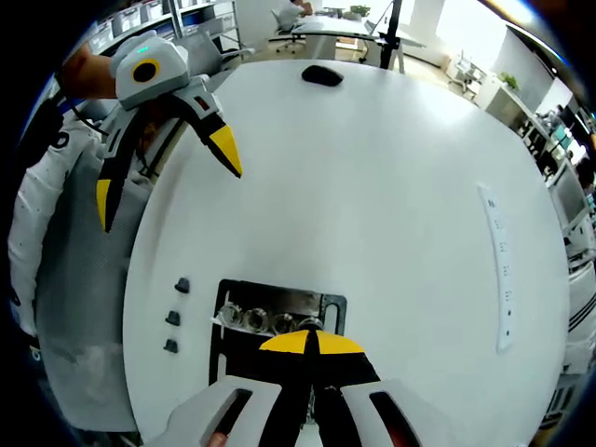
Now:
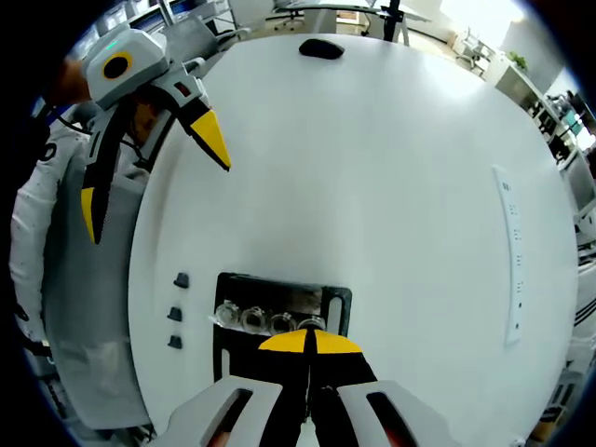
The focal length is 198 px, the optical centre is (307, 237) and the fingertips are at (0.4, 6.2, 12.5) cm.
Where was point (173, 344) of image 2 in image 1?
[168, 347]
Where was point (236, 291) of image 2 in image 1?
[238, 292]
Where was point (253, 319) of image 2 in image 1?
[255, 319]
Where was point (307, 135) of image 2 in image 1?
[308, 154]
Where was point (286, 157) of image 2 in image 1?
[288, 173]
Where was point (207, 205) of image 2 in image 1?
[211, 213]
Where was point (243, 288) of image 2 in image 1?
[248, 290]
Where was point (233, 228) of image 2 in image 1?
[235, 237]
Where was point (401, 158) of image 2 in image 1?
[394, 177]
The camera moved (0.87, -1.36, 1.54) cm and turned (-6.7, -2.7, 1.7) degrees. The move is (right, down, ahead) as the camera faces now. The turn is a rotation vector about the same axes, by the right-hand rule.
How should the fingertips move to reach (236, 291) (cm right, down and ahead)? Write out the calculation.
Same point in image 1: (238, 292)
Lens distortion: small
Without the rotation = (238, 292) rotated by (6.7, 2.7, -1.7) degrees = (251, 269)
Shift in y = 269 - 291 = -22 px
Pixels from centre = 269 - 237 = 32 px
Depth = (focal length × move down - pixels from centre × move ahead) / shift = (198 × (-1.36) - 32 × 1.54) / (-22) = (-269.28 - 49.28) / (-22) = -318.56 / (-22) = 14.5 cm
Right of the camera ≈ -5.6 cm
Down from the camera ≈ 4.2 cm
From the fingertips = (right, down, depth) - fingertips = (-5.6, 4.2, 14.5) - (0.4, 6.2, 12.5) = (-6.0, -2.0, 2.0) cm
Between the fingers? no
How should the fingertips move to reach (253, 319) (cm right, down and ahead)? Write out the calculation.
Same point in image 1: (255, 319)
Lens distortion: small
Without the rotation = (255, 319) rotated by (6.7, 2.7, -1.7) degrees = (269, 294)
Shift in y = 294 - 319 = -25 px
Pixels from centre = 294 - 237 = 57 px
Depth = (focal length × move down - pixels from centre × move ahead) / shift = (198 × (-1.36) - 57 × 1.54) / (-25) = (-269.28 - 87.78) / (-25) = -357.06 / (-25) = 14.3 cm
Right of the camera ≈ -4.2 cm
Down from the camera ≈ 6.5 cm
From the fingertips = (right, down, depth) - fingertips = (-4.2, 6.5, 14.3) - (0.4, 6.2, 12.5) = (-4.6, 0.3, 1.8) cm
Between the fingers? no
